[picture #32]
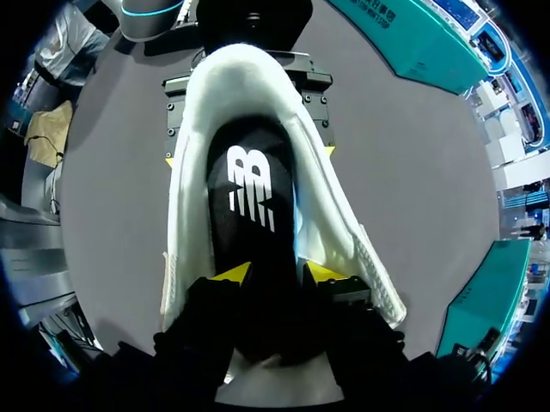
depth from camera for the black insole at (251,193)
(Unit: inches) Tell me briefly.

I'd estimate 4.3 in.

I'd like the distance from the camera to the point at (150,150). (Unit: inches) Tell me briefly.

Depth: 6.3 in.

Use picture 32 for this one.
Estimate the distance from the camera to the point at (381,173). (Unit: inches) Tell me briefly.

7.0 in.

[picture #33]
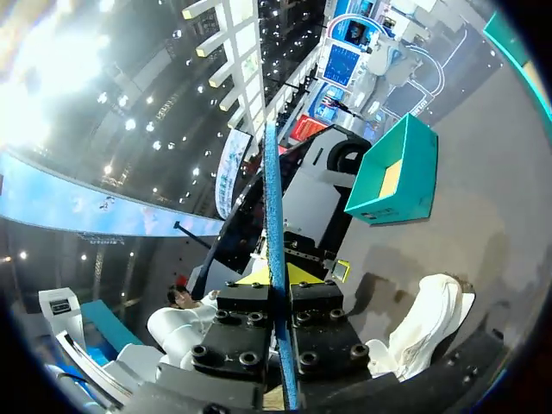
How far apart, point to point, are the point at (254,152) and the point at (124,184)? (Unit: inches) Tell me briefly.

It's about 193.1 in.

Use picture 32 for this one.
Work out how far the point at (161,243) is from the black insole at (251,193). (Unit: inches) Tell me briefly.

Best guess: 4.6 in.

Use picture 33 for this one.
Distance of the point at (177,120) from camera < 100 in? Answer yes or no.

No

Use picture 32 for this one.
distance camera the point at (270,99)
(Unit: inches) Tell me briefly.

It's roughly 2.9 in from the lens.

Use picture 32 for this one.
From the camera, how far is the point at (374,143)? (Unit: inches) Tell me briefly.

7.2 in or so.

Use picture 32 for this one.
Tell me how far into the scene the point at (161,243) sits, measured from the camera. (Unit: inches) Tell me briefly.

5.9 in.

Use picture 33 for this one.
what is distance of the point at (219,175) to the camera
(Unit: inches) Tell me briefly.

It's roughly 264.2 in from the lens.

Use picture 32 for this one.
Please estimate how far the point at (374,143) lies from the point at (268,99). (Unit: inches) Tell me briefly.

Straight line: 6.2 in.

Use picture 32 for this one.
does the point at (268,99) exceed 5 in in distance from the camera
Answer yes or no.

No

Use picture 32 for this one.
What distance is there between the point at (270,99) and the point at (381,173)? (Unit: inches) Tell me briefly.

~6.2 in

